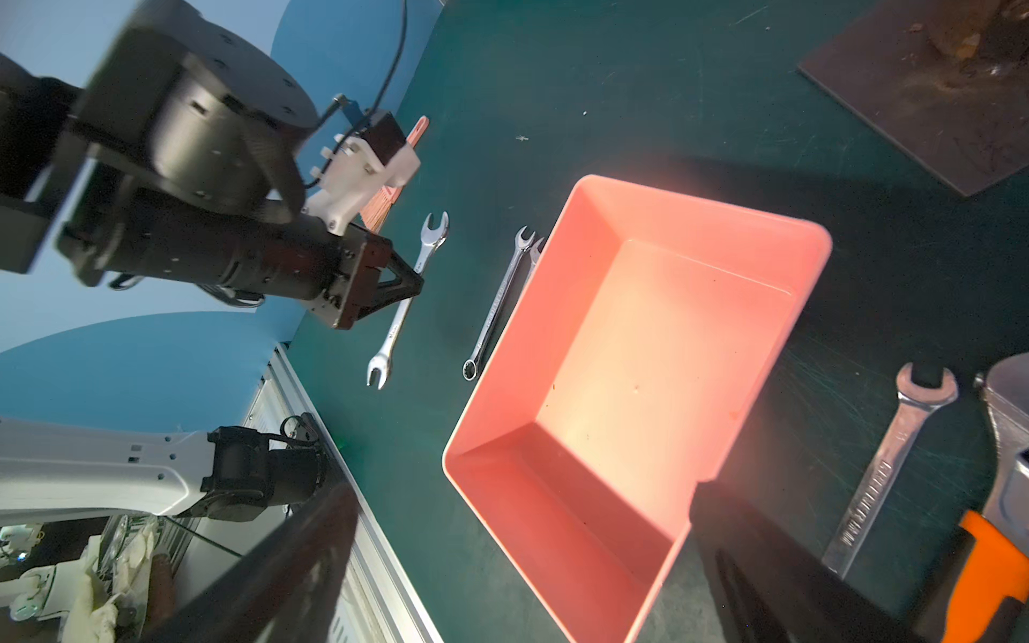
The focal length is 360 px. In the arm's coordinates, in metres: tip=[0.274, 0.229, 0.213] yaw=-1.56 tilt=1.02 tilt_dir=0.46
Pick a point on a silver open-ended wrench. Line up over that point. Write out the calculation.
Silver open-ended wrench: pixel (919, 400)
Going straight down, the gripper lands at: (684, 495)
Gap right in the picture ≈ 0.128 m
Gap up in the picture ≈ 0.046 m
Picture right, in the arm's axes = (cos(yaw), sin(yaw)) = (cos(-1.56), sin(-1.56)) = (0.011, -1.000)
Picture up, in the arm's axes = (-sin(yaw), cos(yaw)) = (1.000, 0.011)
Move = gap right * picture right + gap up * picture up = 0.128 * (0.011, -1.000) + 0.046 * (1.000, 0.011) = (0.047, -0.127) m
Goal = tip + move = (0.274, 0.229) + (0.047, -0.127) = (0.321, 0.102) m
Distance to move = sqrt(0.047^2 + (-0.127)^2) = 0.135 m
Lined up before the move (within 0.02 m)? 0.135 >= 0.02, so no
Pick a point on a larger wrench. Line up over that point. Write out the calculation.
Larger wrench: pixel (469, 369)
Going straight down, the gripper lands at: (684, 495)
Gap right in the picture ≈ -0.199 m
Gap up in the picture ≈ 0.110 m
Picture right, in the arm's axes = (cos(yaw), sin(yaw)) = (cos(-1.56), sin(-1.56)) = (0.011, -1.000)
Picture up, in the arm's axes = (-sin(yaw), cos(yaw)) = (1.000, 0.011)
Move = gap right * picture right + gap up * picture up = -0.199 * (0.011, -1.000) + 0.110 * (1.000, 0.011) = (0.108, 0.200) m
Goal = tip + move = (0.274, 0.229) + (0.108, 0.200) = (0.382, 0.429) m
Distance to move = sqrt(0.108^2 + 0.200^2) = 0.227 m
Lined up before the move (within 0.02 m)? 0.227 >= 0.02, so no
